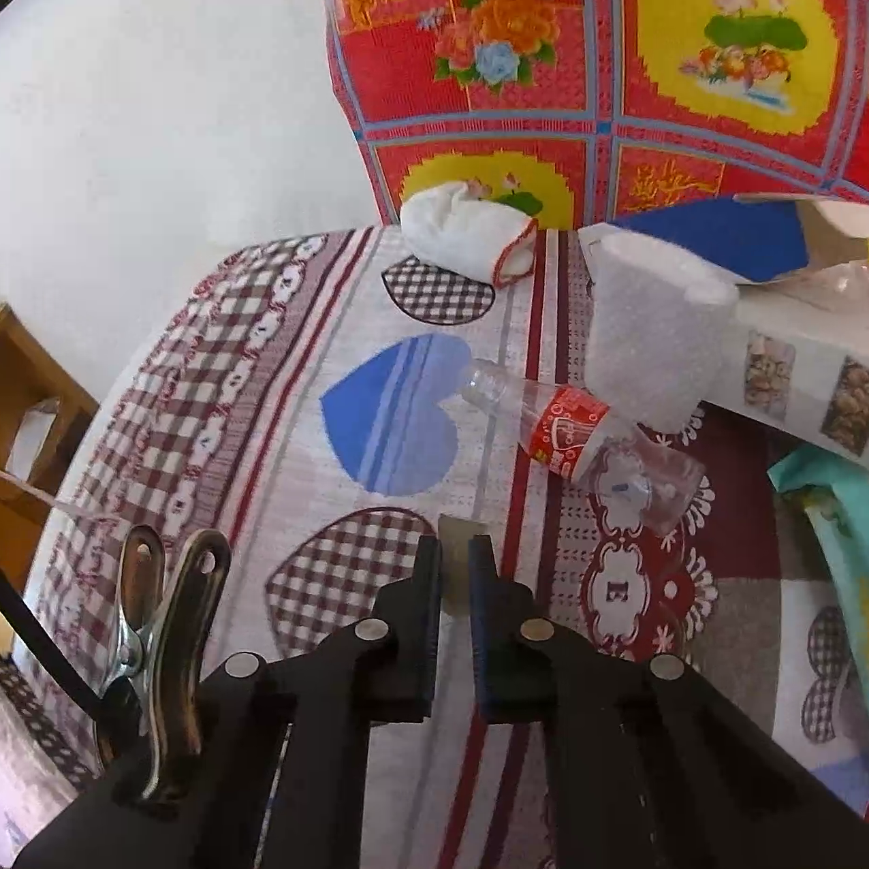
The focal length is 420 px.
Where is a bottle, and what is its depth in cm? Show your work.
Pixel: (572, 434)
Edge pixels: (555, 472), (599, 401)
Apparent span = √((599 - 555)² + (472 - 401)²) = 84 px
Physical span ≈ 2.9 cm
Distance = focal length × physical span / apparent span = 420 × 2.9 / 84 = 14.5 cm
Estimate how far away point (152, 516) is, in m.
0.18
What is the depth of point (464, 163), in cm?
21.5
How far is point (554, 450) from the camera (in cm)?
14.0
